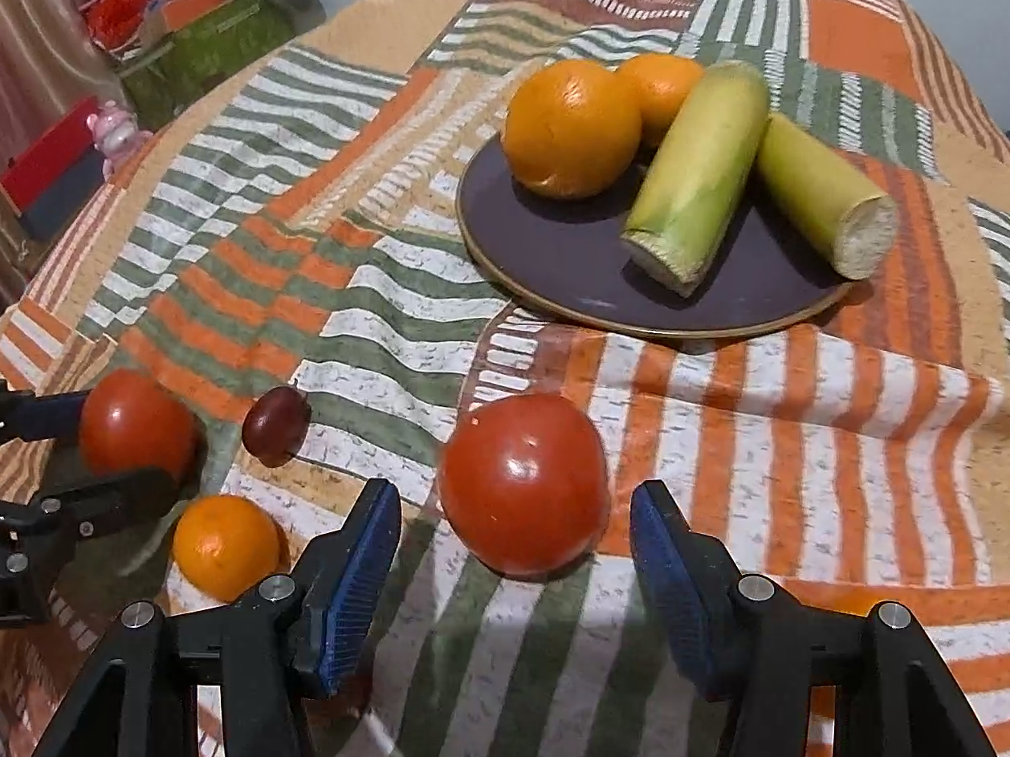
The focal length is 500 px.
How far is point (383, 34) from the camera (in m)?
0.355
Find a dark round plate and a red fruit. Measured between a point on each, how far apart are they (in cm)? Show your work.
Dark round plate: pixel (555, 254), depth ≈ 19.5 cm
Red fruit: pixel (524, 464), depth ≈ 11.3 cm
Difference in the image plane ≈ 7.0 cm
Depth difference = 19.5 - 11.3 = 8.2 cm
Total distance = √(difference in the image plane² + depth difference²) = √(7.0² + 8.2²) = 10.8 cm
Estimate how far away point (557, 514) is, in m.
0.111
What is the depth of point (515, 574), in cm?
11.8
